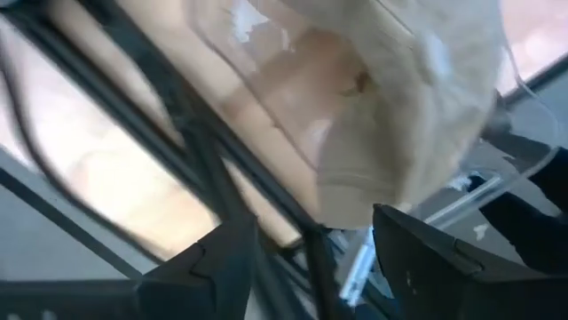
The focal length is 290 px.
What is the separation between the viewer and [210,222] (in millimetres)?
365

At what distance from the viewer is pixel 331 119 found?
310 mm

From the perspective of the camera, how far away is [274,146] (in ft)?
1.063

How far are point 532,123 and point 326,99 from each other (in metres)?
0.247

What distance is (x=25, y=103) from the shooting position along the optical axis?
0.958ft

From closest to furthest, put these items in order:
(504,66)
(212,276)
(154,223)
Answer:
(212,276) < (504,66) < (154,223)

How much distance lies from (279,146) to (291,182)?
4.8cm

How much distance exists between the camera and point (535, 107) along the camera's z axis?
1.064 feet

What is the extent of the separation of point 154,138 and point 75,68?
9.4cm

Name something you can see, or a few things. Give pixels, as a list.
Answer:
- tan hat [398,98]

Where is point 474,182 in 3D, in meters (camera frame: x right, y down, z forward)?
(0.175, 0.018, 0.265)

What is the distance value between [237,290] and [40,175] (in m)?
0.369

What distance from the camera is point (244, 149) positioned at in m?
0.319

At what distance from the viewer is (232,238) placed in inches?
3.04

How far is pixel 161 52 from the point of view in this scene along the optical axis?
0.859 ft

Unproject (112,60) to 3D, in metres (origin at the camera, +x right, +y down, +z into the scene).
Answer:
(-0.167, -0.098, 0.273)

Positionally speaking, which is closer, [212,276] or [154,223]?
[212,276]

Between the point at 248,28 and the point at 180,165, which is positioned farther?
the point at 180,165
